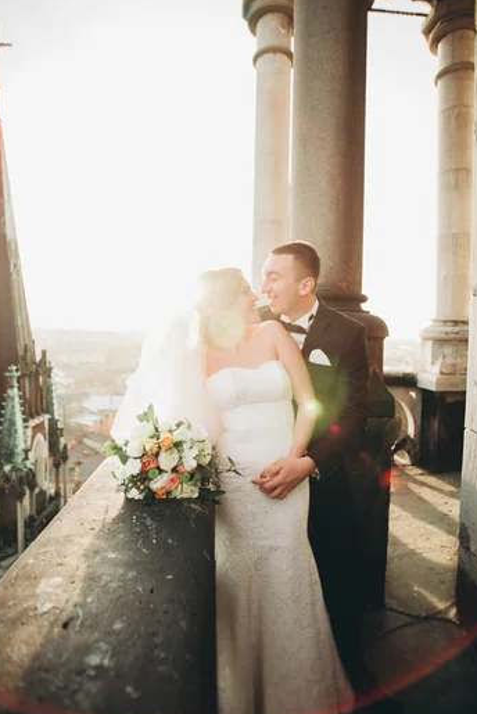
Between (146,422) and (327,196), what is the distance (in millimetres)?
2634

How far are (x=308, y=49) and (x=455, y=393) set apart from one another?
5.21 meters

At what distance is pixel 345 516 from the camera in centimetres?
303

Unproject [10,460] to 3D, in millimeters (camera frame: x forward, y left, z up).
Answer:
(36965, 18128, -8237)

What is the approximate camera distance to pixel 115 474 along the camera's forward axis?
94.6 inches

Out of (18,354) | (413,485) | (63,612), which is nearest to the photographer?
(63,612)

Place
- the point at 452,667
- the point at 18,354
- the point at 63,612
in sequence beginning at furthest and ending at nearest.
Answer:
1. the point at 18,354
2. the point at 452,667
3. the point at 63,612

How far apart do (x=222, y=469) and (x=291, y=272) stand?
130cm

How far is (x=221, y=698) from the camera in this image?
2470mm

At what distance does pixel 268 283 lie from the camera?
9.83 ft

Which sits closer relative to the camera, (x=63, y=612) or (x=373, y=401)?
(x=63, y=612)

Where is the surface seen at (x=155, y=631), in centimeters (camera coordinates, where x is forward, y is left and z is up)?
(134, 23, -78)

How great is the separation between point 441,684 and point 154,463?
2135 mm

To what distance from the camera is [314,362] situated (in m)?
2.94

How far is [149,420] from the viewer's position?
2534mm

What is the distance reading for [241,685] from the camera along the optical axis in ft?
8.20

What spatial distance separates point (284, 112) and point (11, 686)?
793cm

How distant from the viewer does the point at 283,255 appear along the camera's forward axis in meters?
2.94

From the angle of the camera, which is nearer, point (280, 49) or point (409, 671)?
point (409, 671)

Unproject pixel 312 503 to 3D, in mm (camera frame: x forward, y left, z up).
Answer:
(3076, -492, -971)

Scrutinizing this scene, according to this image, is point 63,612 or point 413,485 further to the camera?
point 413,485

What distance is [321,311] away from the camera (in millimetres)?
3013

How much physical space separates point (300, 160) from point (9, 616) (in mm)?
3868
